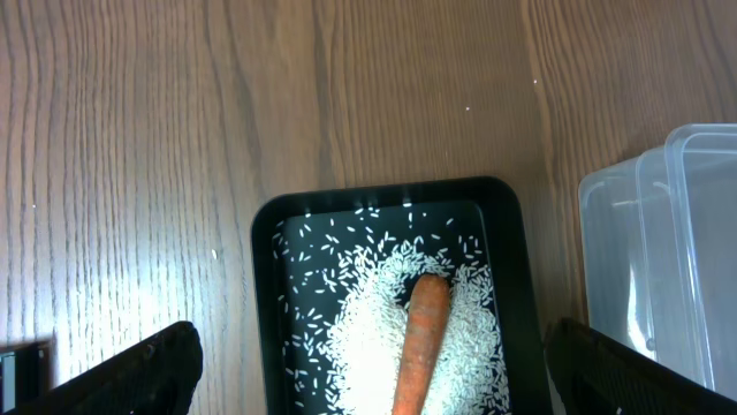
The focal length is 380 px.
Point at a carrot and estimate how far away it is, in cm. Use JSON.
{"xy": [431, 293], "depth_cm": 26.4}
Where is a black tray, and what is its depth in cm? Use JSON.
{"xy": [477, 201], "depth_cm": 29.9}
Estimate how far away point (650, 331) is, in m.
0.252
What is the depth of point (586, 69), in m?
0.344
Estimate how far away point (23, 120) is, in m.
0.257
